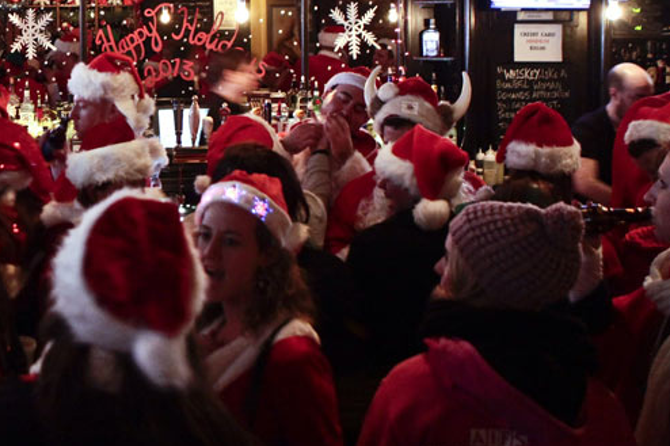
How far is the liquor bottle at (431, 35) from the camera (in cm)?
793.4
